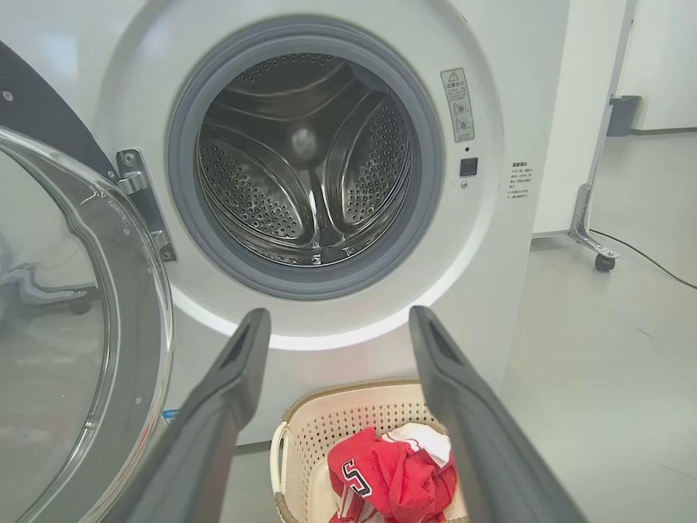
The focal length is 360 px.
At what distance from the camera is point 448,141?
431mm

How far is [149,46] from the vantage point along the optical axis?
1.147 ft

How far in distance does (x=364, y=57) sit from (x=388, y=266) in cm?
26.0

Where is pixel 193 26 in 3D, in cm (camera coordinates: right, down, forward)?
(-15.3, -23.2, 34.8)

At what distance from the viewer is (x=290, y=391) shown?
1.908 ft

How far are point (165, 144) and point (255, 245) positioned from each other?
15.7 cm

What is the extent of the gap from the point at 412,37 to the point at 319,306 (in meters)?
0.35

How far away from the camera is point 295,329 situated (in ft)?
1.75

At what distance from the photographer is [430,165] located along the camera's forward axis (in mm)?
440

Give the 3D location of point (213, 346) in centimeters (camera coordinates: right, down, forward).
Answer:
(-20.4, 12.8, 52.4)

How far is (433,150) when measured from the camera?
1.415 feet

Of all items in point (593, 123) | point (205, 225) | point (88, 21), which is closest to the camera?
point (88, 21)

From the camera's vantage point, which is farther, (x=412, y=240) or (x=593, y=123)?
(x=593, y=123)

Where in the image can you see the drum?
[305, 173]

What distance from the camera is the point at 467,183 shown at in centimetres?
45.8

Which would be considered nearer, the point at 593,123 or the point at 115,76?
the point at 115,76

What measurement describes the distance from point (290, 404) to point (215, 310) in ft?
0.71

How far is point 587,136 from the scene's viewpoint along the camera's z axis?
1.09 metres
